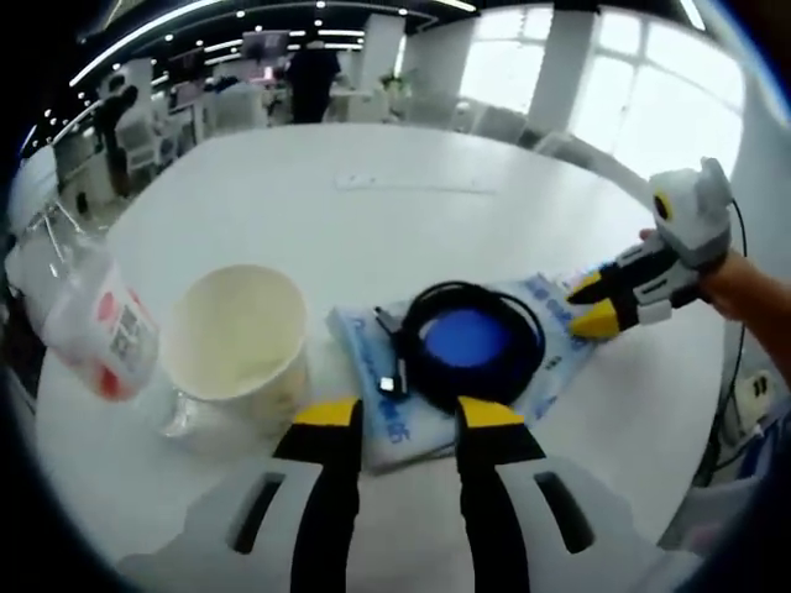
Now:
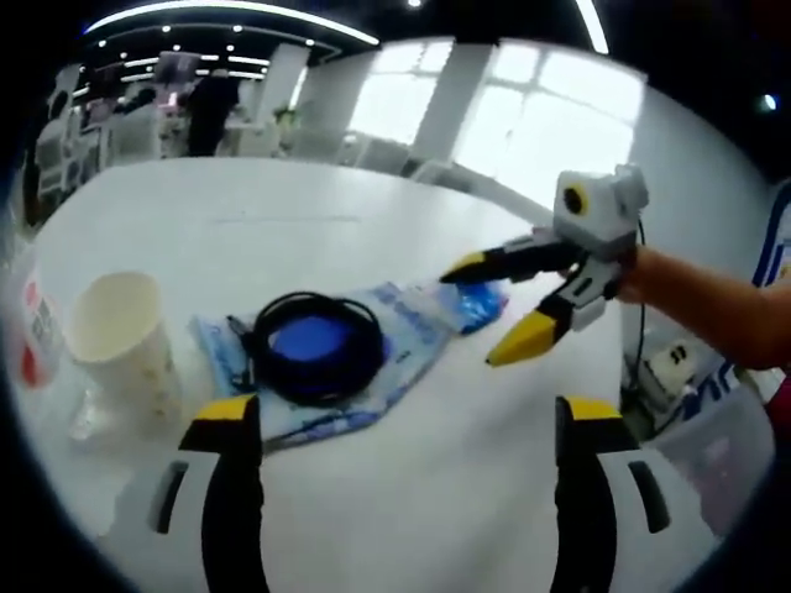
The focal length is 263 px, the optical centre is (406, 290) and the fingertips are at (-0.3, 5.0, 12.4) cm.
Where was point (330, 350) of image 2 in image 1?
[491, 355]
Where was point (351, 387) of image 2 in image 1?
[508, 397]
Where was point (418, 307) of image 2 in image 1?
[569, 306]
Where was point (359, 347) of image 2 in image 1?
[519, 351]
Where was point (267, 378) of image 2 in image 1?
[417, 383]
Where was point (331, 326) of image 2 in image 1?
[489, 324]
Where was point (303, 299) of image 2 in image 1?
[456, 289]
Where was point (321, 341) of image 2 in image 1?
[479, 341]
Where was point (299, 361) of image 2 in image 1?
[458, 367]
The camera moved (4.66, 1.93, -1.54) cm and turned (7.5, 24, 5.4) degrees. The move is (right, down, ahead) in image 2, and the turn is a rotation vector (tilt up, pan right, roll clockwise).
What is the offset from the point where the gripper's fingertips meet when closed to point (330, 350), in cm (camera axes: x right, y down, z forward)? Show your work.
In image 1: (491, 355)
Lens distortion: too large to triangulate
Depth by eye ~ 19.5 cm
Right of the camera ~ -5.9 cm
Down from the camera ~ 4.7 cm
Offset = (right, down, depth) - fingertips = (-5.9, 4.7, 19.5) - (-0.3, 5.0, 12.4) = (-5.6, -0.3, 7.1) cm
Is that point where the fingertips would close? no
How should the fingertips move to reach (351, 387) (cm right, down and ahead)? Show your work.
In image 1: (508, 397)
Lens distortion: too large to triangulate
Depth by eye ~ 17.5 cm
Right of the camera ~ -3.9 cm
Down from the camera ~ 6.9 cm
Offset = (right, down, depth) - fingertips = (-3.9, 6.9, 17.5) - (-0.3, 5.0, 12.4) = (-3.6, 1.9, 5.1) cm
Is that point where the fingertips would close? no
